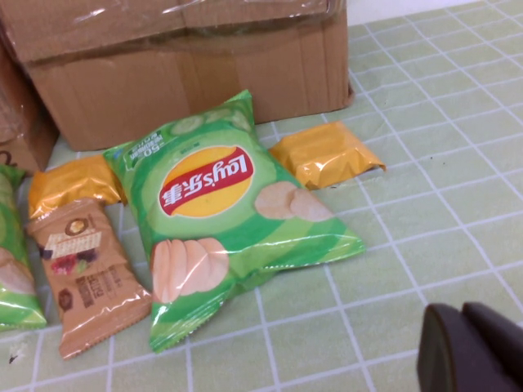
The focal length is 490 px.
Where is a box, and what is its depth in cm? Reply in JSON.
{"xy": [113, 77], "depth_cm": 43.0}
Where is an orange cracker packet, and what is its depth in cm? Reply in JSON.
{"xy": [324, 155], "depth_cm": 37.8}
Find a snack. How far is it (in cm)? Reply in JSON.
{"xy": [211, 199], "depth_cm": 31.7}
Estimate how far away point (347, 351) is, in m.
0.280
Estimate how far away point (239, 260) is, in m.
0.293
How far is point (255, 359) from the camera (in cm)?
28.5
